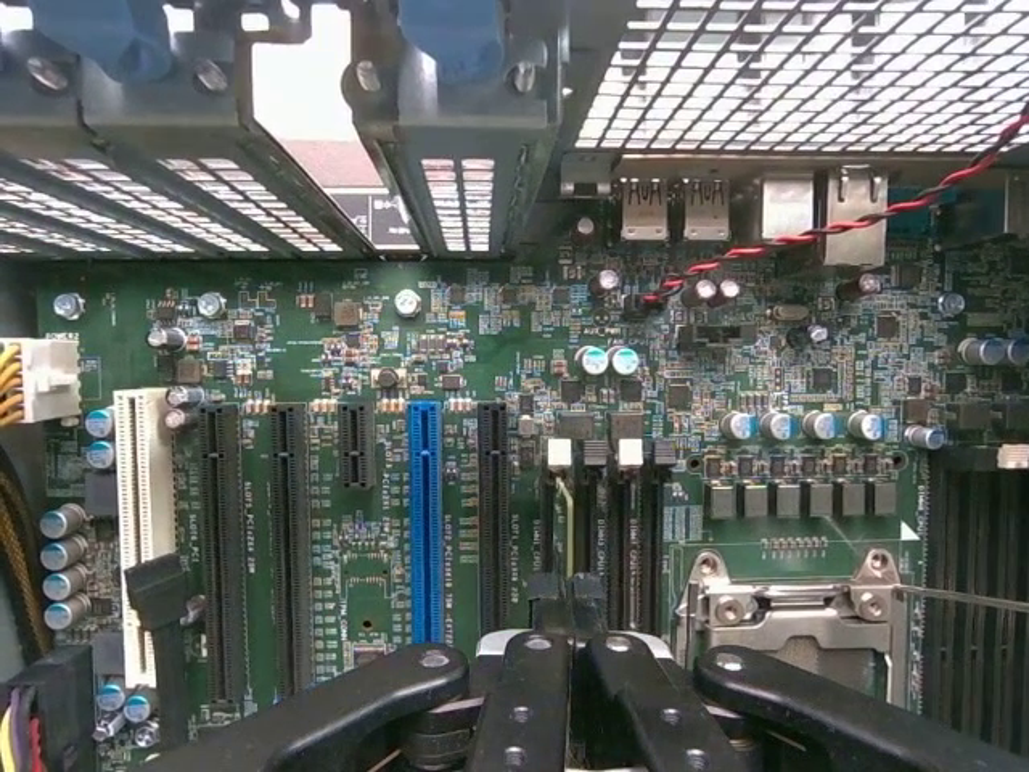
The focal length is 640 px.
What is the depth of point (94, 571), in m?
0.192
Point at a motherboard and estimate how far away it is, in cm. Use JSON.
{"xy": [377, 443], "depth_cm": 19.4}
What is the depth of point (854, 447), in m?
0.201
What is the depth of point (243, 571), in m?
0.194
